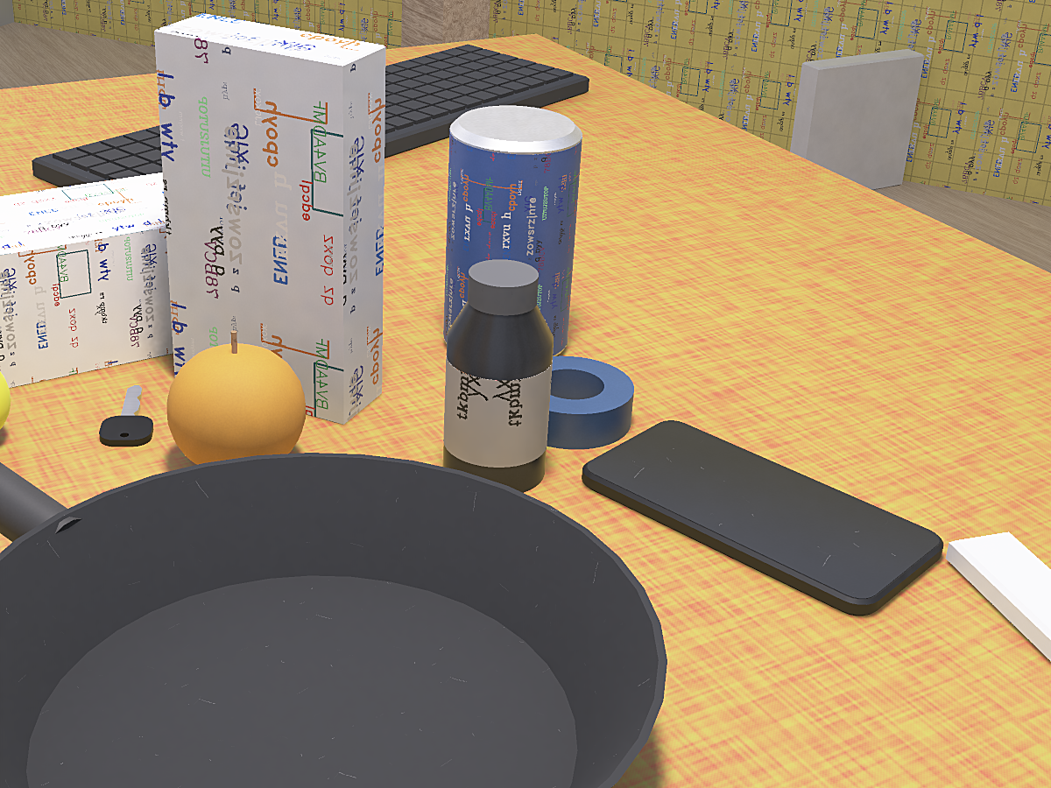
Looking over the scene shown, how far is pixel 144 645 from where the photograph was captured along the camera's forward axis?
56.4 centimetres

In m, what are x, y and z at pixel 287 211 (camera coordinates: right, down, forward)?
(-0.107, -0.082, 0.690)

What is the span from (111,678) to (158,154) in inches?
20.94

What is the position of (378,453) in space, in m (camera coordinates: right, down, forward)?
(-0.068, 0.027, 0.707)

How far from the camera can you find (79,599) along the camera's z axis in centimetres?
56.1

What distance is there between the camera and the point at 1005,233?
3.193 m

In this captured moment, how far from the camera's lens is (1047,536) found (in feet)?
2.209

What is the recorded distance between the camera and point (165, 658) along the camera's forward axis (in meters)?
0.558

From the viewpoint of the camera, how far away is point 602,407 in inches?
28.24

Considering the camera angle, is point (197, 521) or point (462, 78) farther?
point (462, 78)

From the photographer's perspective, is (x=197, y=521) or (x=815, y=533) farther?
(x=815, y=533)

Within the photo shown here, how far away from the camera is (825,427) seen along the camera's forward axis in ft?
2.467

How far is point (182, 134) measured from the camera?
697 millimetres

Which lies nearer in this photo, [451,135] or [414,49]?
[451,135]

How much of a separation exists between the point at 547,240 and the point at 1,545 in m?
0.296

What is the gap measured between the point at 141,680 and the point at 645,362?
1.145 ft

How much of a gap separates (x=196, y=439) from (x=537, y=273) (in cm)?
16.2

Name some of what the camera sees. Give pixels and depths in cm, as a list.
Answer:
- bottle [498, 378]: 65.1 cm
- can [513, 203]: 74.4 cm
